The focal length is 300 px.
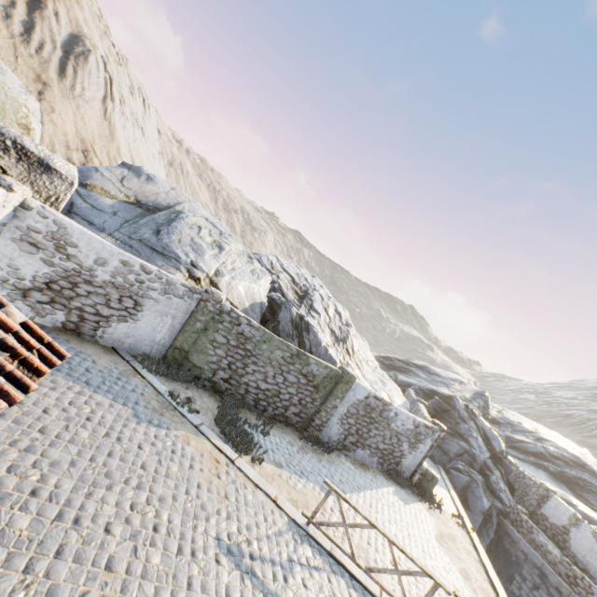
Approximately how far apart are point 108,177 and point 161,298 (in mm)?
6945

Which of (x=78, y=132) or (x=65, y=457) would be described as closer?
(x=65, y=457)

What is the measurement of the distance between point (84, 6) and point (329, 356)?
155 ft

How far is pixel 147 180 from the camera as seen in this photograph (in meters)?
14.5

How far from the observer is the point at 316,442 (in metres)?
12.2

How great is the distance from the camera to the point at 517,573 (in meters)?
16.5

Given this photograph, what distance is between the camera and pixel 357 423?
13.0m

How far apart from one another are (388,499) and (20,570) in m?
11.4

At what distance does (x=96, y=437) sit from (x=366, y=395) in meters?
9.77

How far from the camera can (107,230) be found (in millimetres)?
10438

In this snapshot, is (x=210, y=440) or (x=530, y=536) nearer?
(x=210, y=440)

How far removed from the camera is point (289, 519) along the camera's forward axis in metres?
7.46

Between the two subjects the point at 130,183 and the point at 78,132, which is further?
the point at 78,132

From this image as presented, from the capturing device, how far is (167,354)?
411 inches

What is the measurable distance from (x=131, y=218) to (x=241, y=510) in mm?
10779

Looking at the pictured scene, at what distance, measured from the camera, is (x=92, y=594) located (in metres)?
3.99

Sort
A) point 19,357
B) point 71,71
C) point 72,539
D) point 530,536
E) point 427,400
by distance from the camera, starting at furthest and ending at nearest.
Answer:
point 71,71
point 427,400
point 530,536
point 72,539
point 19,357

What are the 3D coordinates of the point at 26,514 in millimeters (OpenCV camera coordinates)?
(-3957, 3142, 4344)

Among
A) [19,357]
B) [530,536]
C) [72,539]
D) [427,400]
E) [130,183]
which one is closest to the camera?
[19,357]

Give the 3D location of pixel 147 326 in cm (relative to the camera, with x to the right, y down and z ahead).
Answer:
(-502, 92, 995)

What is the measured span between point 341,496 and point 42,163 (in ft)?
40.2

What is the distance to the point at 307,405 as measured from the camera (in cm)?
1218

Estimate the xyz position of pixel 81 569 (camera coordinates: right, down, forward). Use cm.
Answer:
(-302, 377, 415)
